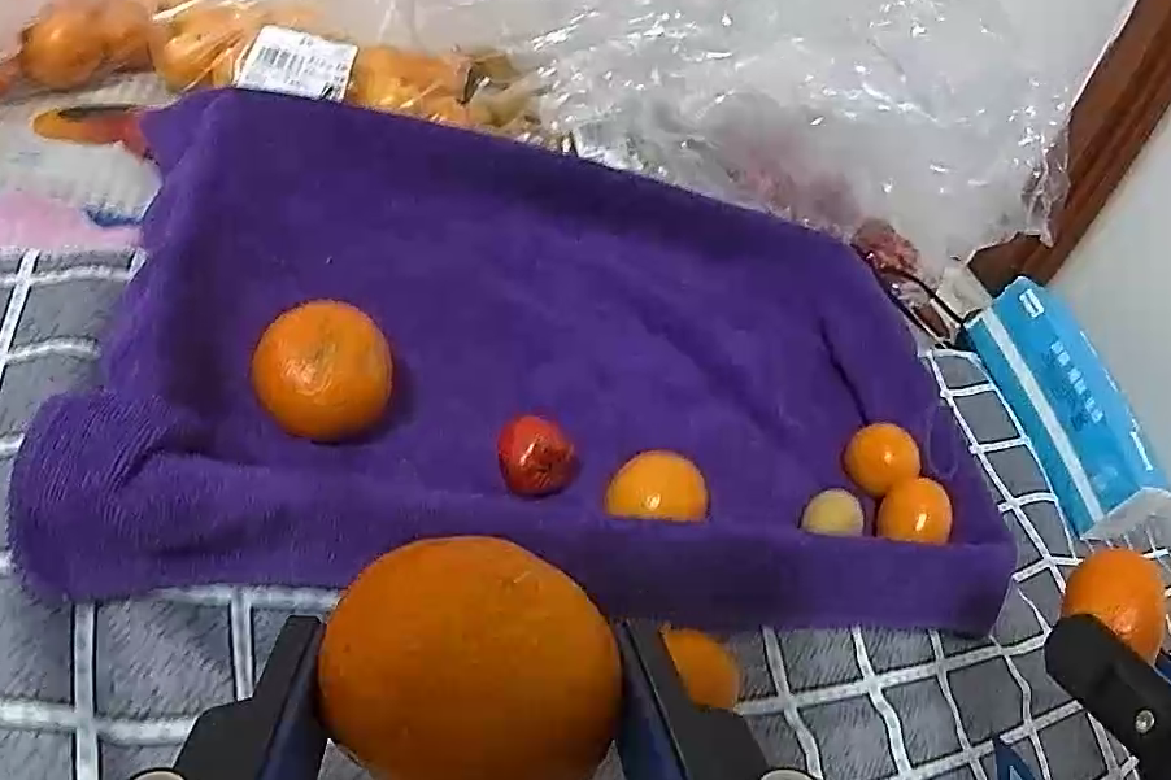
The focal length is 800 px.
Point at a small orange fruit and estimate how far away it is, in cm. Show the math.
Position in the image: (321, 362)
Edges: (251, 371), (392, 371)
Apparent size = 392 - 251 = 141 px
Physical size: about 4.1 cm
Depth = focal length * physical size / apparent size = 800 * 4.1 / 141 = 23.3 cm
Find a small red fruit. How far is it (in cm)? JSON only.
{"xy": [536, 462], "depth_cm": 24.1}
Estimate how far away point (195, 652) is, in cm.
18.5
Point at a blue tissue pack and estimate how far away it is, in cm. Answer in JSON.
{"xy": [1078, 421], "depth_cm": 35.9}
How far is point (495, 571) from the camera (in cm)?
10.5
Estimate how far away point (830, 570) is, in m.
0.241
